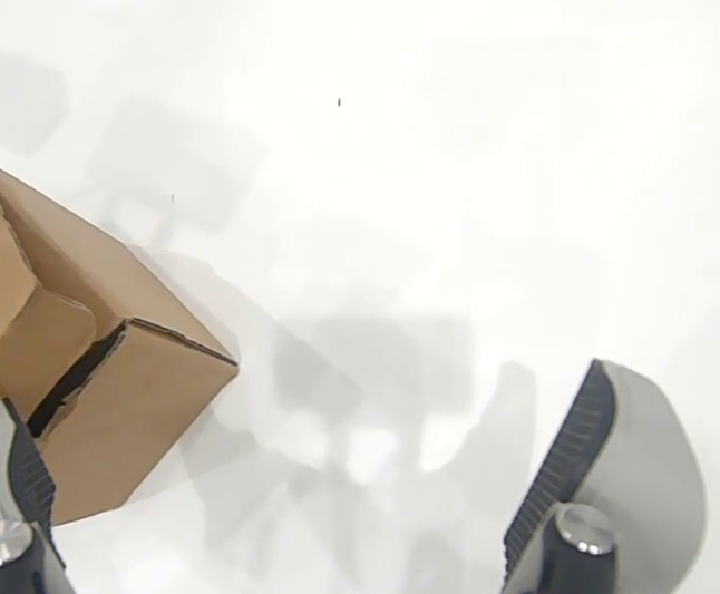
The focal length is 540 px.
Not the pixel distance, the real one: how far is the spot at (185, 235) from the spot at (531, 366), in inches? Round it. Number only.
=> 6
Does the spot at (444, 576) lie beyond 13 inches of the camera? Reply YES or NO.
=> NO
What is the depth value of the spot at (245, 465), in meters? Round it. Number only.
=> 0.19
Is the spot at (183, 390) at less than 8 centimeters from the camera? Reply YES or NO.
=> NO
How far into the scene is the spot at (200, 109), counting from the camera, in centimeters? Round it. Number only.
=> 23
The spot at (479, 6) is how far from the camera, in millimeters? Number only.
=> 226
